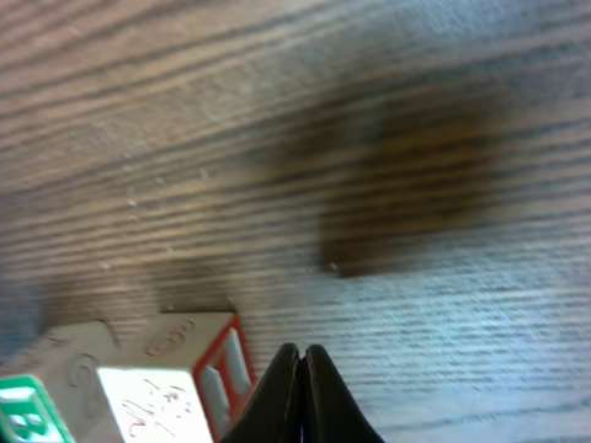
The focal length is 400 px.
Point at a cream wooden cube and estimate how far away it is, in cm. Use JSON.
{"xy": [176, 379], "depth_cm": 10.3}
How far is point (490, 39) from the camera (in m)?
0.09
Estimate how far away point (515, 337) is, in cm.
10.7
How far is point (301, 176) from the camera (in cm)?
10.8
